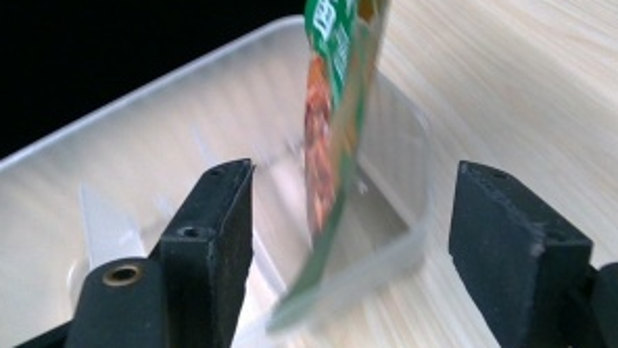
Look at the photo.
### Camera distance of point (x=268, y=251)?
~28.8 cm

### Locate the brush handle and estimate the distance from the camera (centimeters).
not in the image

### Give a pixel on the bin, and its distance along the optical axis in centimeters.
(x=24, y=182), 26.1 cm

